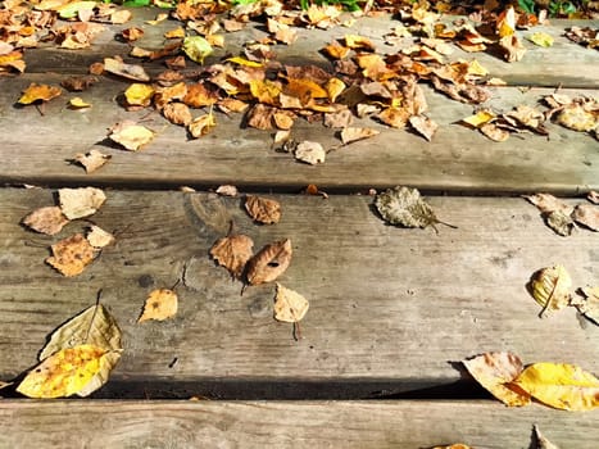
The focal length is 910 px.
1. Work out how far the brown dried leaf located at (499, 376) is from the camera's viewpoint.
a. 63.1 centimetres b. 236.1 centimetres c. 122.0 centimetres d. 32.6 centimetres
a
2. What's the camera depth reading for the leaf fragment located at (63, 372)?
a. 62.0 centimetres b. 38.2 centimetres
a
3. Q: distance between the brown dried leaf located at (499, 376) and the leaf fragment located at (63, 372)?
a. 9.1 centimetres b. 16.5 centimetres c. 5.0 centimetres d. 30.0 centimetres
d
